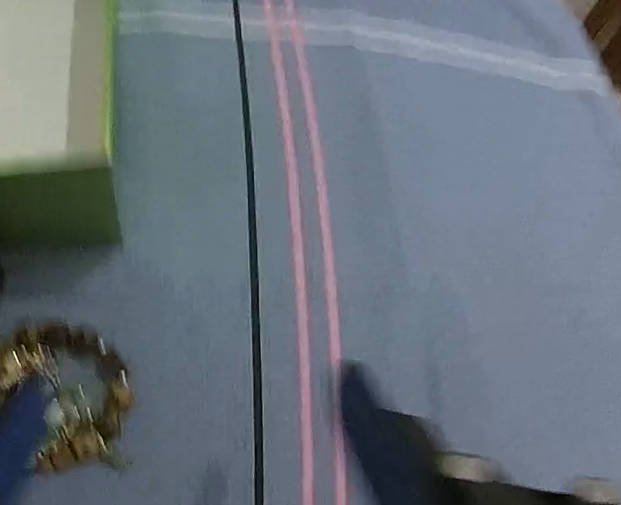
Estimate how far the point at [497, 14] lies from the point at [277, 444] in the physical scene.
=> 34.9 centimetres
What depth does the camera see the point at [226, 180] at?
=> 22.6 centimetres
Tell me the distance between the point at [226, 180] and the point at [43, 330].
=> 10.6 centimetres
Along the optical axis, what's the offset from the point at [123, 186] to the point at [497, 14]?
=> 13.5 centimetres
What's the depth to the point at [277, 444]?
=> 19.2 centimetres
